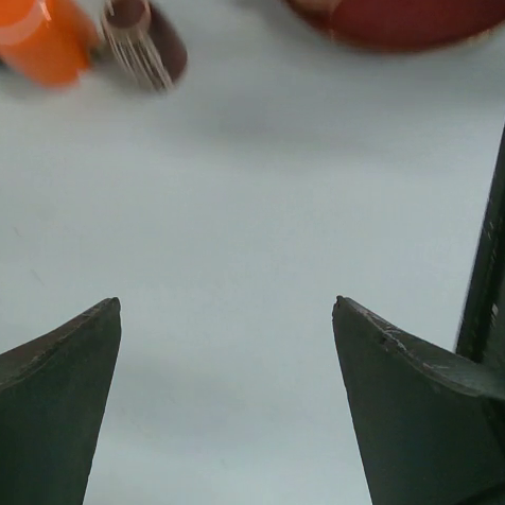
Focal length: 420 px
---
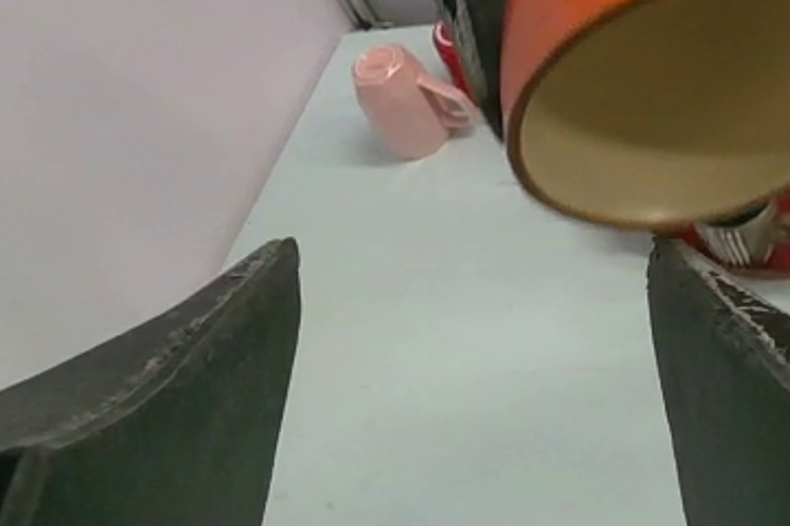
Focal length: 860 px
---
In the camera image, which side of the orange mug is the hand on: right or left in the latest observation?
left
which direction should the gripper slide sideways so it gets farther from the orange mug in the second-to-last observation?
right
